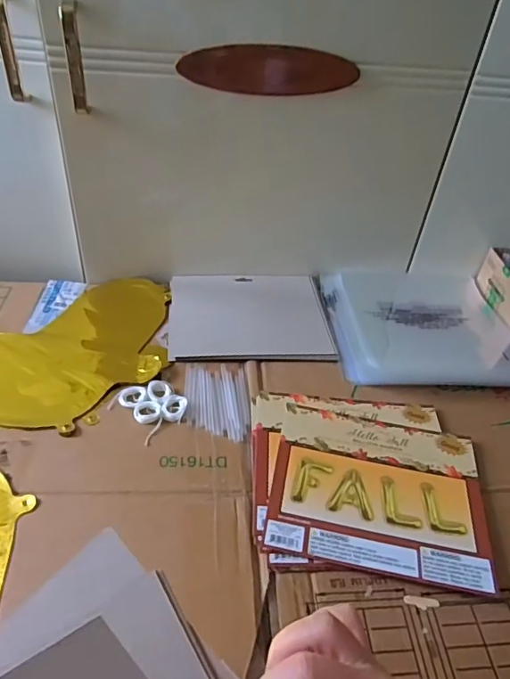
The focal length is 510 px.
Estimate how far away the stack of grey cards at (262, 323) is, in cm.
65.3
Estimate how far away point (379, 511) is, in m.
0.470
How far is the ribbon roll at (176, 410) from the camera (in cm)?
52.4
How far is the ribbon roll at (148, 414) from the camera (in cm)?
51.7
